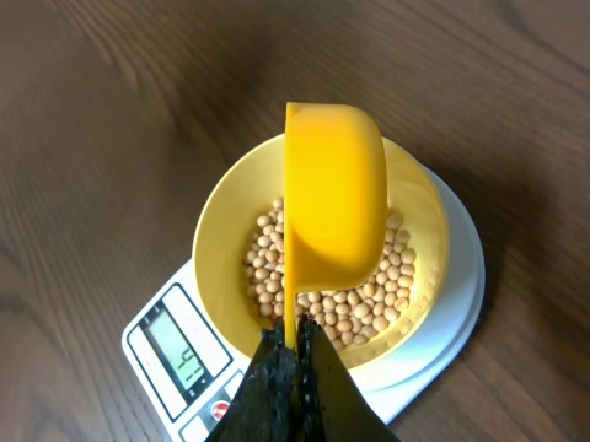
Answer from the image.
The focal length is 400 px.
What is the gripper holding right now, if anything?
A bright yellow scoop
How far does the small round pale-yellow plastic bowl located at [215, 240] lie from the point of view of this shot, in centimeters? Reply in plain English.
It's roughly 20.8cm from the lens.
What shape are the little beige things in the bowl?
They are small and roughly round, like little balls.
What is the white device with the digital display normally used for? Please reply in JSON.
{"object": "digital kitchen scale", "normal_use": "weighing food and ingredients"}
how far past the surface at [523, 317] is the surface at [7, 203], depth-wise
Answer in centimeters. Reply in plain English.
Around 15.8cm, I think.
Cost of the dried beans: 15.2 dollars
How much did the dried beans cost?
15.2 dollars
